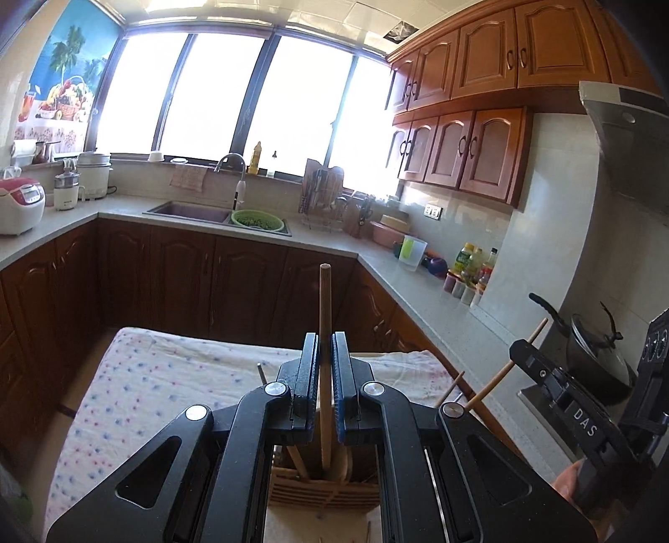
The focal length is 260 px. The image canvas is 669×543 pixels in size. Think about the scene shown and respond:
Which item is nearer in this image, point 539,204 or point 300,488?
point 300,488

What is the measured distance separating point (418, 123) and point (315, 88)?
828 mm

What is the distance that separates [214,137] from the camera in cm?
157.0

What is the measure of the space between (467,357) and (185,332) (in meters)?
1.365

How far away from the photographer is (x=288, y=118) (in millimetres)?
1630

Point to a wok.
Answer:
(593,351)

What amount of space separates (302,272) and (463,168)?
93.7cm

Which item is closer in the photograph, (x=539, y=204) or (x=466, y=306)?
(x=539, y=204)

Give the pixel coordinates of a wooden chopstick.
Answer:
(325, 301)

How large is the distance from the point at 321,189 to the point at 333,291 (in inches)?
24.31

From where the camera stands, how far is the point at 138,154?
55.70 inches

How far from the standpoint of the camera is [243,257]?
121.4 cm

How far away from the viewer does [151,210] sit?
114.5 cm

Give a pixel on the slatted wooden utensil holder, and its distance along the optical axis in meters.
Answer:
[322,487], 0.192 meters

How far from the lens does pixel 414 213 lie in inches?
71.46

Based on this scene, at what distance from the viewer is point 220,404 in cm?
36.6

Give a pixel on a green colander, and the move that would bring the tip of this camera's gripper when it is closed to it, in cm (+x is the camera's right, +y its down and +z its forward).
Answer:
(257,219), offset (-35.9, -33.8, 125.7)

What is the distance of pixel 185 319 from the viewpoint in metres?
1.267

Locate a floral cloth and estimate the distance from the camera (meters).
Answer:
(159, 376), 0.368 meters

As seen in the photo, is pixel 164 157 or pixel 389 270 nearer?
pixel 389 270

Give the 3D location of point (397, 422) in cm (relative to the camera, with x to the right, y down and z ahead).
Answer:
(2.2, 4.3, 6.4)

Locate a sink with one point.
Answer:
(188, 211)

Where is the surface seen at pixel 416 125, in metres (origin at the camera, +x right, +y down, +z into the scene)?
(0.594, -0.935, 1.355)
